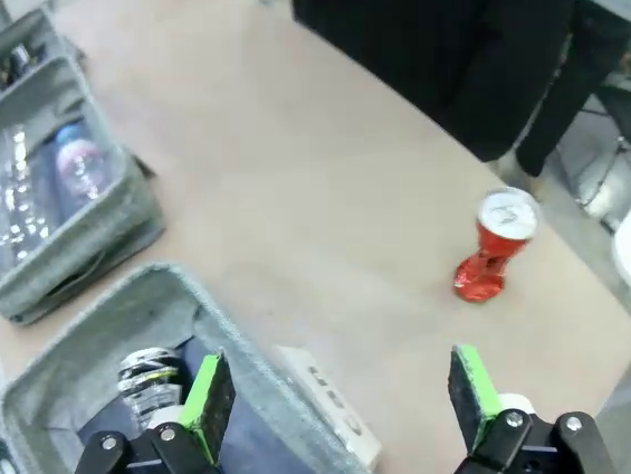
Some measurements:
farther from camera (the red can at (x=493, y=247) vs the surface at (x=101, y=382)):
surface at (x=101, y=382)
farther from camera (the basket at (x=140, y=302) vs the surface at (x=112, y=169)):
surface at (x=112, y=169)
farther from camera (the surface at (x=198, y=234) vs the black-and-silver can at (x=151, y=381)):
surface at (x=198, y=234)
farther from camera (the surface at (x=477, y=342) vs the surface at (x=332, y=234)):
surface at (x=332, y=234)
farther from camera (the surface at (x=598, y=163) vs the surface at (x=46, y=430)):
surface at (x=598, y=163)
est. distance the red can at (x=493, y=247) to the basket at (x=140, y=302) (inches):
12
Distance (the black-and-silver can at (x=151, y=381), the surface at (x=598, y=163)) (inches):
84
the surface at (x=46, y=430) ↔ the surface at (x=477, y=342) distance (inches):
17
